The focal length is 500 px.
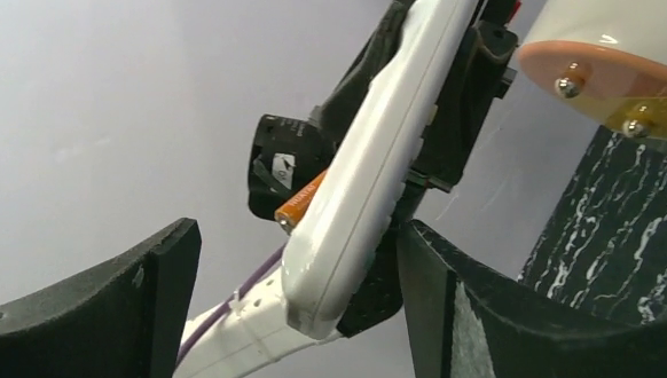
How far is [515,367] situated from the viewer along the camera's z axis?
6.3 centimetres

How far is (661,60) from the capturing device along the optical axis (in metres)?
0.325

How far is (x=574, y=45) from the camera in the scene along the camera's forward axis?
36.9 cm

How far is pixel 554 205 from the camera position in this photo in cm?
77.3

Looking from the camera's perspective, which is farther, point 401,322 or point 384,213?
point 401,322

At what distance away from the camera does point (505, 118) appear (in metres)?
0.760

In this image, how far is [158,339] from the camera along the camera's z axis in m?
0.112

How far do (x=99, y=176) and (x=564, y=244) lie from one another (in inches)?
27.25

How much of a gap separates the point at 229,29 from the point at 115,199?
1.037ft

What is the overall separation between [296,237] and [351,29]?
0.649 meters

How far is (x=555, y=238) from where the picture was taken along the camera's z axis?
728mm

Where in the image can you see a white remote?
(374,166)

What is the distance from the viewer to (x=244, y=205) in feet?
2.516

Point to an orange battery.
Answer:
[301, 203]

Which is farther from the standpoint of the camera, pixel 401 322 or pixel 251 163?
pixel 401 322

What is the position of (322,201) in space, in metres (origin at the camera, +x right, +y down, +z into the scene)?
(-0.003, 0.003, 0.135)

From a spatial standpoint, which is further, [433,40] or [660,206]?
[660,206]

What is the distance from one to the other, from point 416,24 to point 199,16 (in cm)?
63.7

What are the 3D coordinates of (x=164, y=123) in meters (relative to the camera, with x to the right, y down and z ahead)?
(-0.257, -0.101, 0.745)
